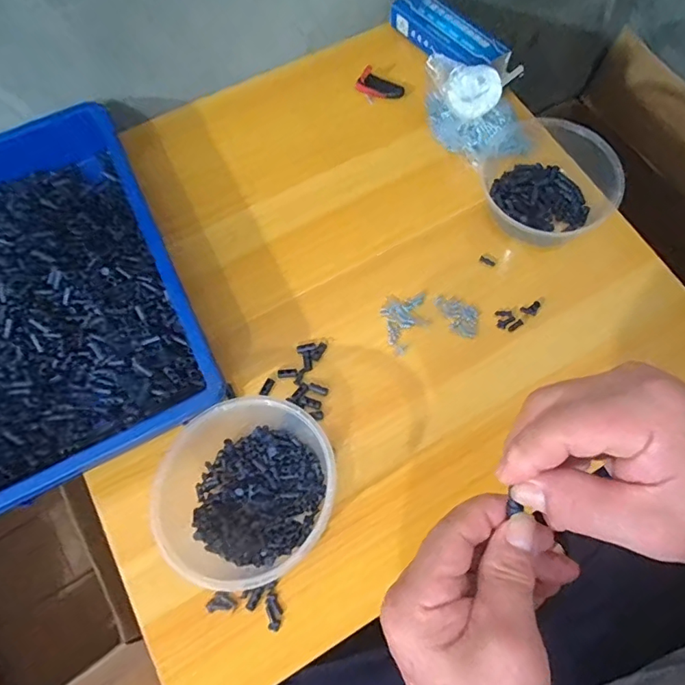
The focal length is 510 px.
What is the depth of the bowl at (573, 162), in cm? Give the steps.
Edge pixels: (478, 172), (624, 172)
Real span ~ 15.3 cm
Span in pixels = 624 - 478 = 146 px
Distance = focal length * real span / span in pixels = 510 * 15.3 / 146 = 53.4 cm
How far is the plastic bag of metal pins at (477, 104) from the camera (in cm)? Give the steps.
Edge pixels: (476, 64), (476, 168)
Real span ~ 11.2 cm
Span in pixels = 168 - 64 = 104 px
Distance = focal length * real span / span in pixels = 510 * 11.2 / 104 = 54.9 cm
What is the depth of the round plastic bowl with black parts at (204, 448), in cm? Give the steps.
Edge pixels: (243, 397), (243, 591)
Real span ~ 16.1 cm
Span in pixels = 591 - 397 = 194 px
Distance = focal length * real span / span in pixels = 510 * 16.1 / 194 = 42.3 cm
